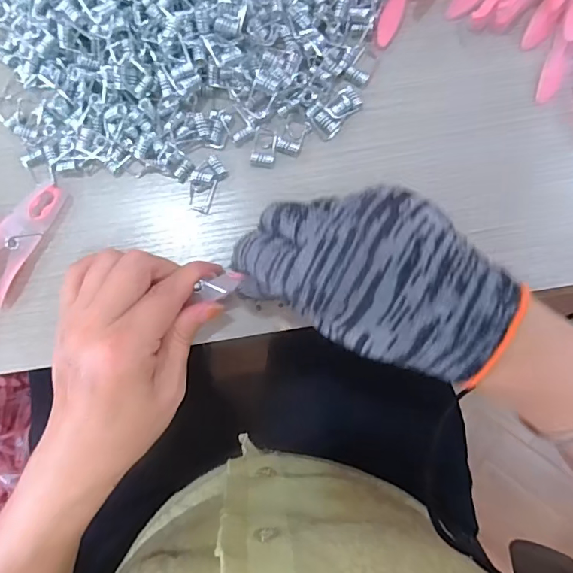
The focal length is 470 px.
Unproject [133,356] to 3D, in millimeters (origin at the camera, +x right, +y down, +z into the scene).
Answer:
(-74, 34, 224)

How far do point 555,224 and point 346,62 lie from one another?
16.1cm

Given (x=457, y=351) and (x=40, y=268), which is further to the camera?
(x=40, y=268)

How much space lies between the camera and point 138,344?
225mm

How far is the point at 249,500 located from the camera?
1.063 ft

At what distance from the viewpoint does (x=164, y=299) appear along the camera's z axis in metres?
0.241

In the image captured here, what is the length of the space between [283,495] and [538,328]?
0.202 m

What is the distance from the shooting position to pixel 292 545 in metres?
0.266

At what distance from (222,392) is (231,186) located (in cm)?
29.2

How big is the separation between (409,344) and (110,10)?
9.62 inches

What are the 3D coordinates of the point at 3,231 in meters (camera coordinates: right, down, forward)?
(-0.166, -0.032, 0.265)

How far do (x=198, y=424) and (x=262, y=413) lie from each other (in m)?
0.070

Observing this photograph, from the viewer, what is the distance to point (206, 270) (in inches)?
10.35

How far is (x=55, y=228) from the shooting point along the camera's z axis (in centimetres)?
28.1

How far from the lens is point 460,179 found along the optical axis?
0.999ft

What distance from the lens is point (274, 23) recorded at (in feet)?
0.928

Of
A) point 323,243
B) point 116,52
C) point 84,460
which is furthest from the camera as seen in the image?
point 116,52

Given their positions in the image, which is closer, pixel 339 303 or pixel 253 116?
pixel 339 303

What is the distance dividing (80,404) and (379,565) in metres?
0.170

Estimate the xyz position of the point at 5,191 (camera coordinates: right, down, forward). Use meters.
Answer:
(-0.176, -0.060, 0.283)

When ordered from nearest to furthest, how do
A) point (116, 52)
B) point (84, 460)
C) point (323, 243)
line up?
point (323, 243)
point (84, 460)
point (116, 52)

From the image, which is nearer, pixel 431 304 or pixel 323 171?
pixel 431 304

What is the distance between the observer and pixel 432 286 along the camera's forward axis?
21.1cm
